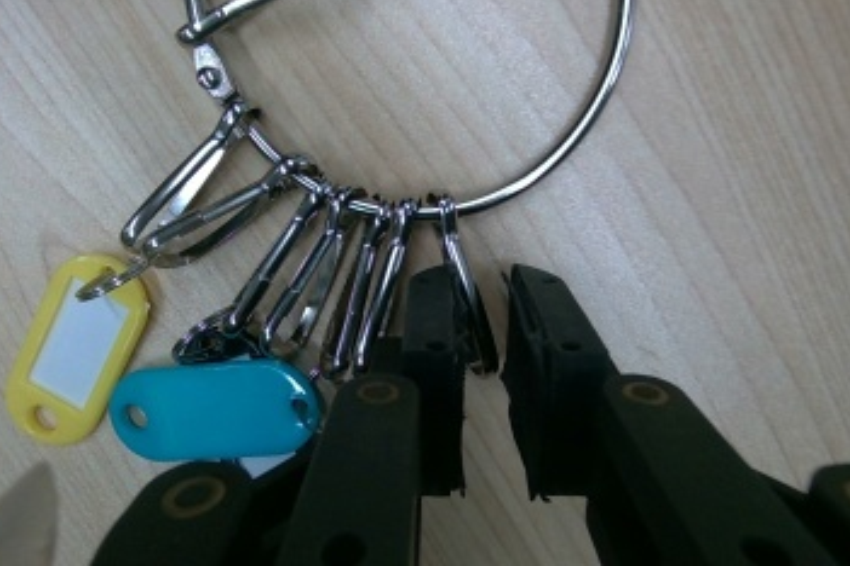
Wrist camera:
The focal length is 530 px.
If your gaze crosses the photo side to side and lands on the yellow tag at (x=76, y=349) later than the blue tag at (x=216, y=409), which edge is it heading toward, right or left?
left
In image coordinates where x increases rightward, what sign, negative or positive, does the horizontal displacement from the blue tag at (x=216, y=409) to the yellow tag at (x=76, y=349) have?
negative
